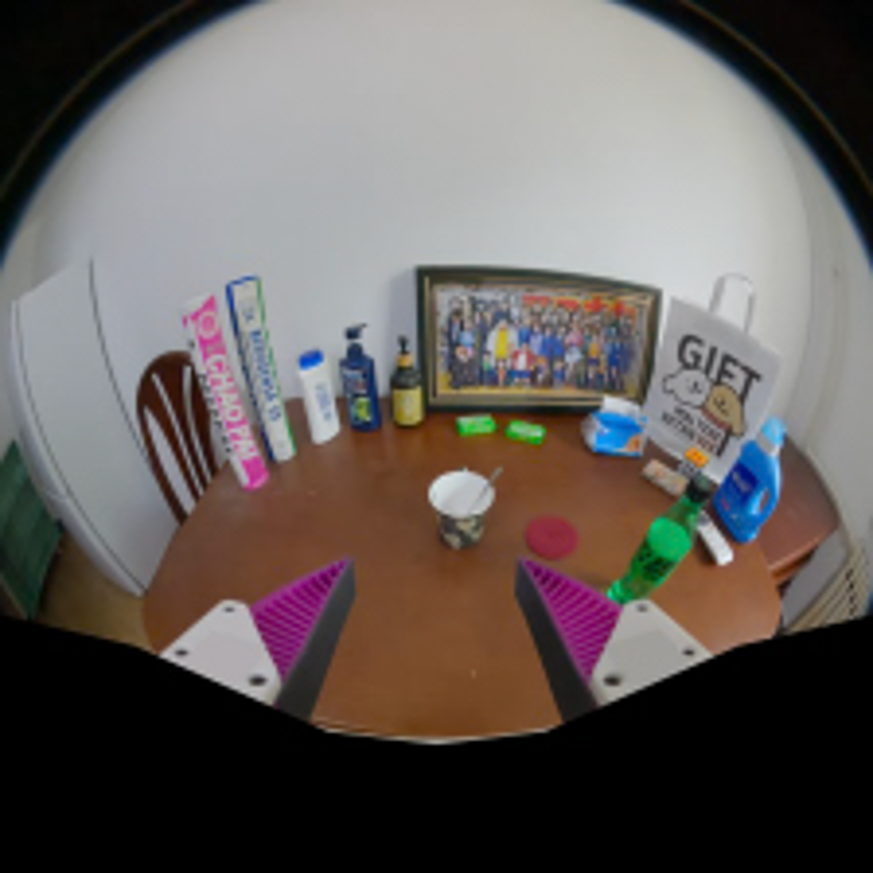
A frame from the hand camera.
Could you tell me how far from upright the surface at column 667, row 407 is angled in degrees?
4
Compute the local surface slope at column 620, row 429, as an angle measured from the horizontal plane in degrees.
80
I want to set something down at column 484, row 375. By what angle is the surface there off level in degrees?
79
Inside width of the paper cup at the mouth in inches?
3.3
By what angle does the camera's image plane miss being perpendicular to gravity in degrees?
54
